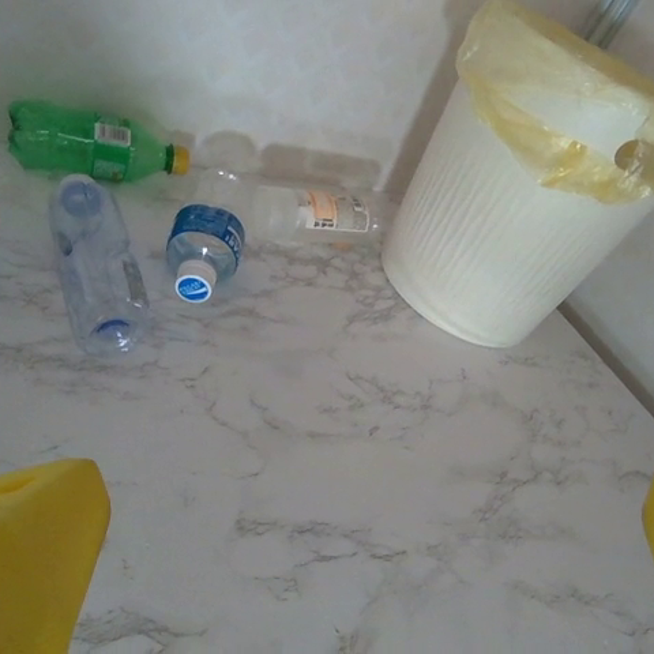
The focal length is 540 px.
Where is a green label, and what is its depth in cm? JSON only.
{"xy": [113, 136], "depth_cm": 50.7}
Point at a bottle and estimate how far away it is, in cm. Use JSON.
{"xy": [52, 136], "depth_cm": 48.6}
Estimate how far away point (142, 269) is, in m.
0.477
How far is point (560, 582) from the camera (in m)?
0.427
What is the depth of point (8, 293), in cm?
39.7
